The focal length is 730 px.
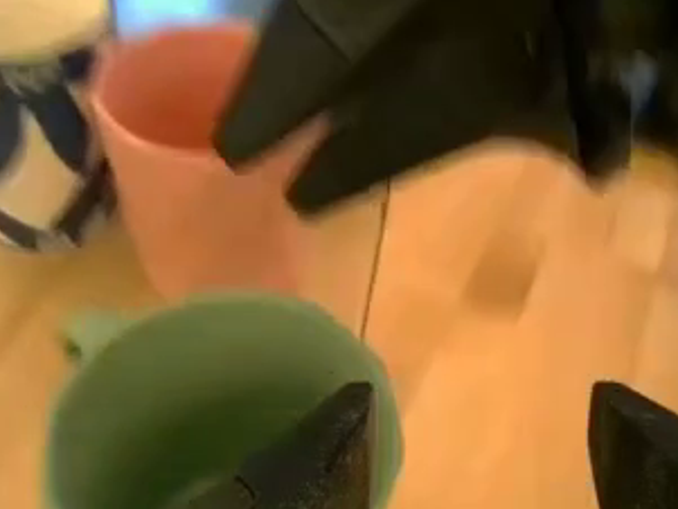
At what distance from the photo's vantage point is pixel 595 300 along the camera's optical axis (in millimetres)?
568

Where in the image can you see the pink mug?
(192,140)

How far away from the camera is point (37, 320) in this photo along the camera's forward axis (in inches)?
12.91

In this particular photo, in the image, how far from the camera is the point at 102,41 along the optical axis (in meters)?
0.284

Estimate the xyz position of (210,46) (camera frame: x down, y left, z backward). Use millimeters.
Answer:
(-85, 51, -307)

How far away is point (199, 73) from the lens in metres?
0.310

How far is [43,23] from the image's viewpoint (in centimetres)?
28.0

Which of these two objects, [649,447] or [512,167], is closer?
[649,447]

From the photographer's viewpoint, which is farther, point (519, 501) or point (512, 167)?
point (512, 167)

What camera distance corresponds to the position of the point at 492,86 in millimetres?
181

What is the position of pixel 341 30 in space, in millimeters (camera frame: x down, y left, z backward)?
(-48, -1, -158)

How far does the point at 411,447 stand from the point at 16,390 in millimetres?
247

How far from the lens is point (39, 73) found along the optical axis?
0.881ft

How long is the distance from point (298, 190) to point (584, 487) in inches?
14.26

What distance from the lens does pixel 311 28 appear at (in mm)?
159

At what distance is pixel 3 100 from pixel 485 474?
0.340m

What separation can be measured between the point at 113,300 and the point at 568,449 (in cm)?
30.8
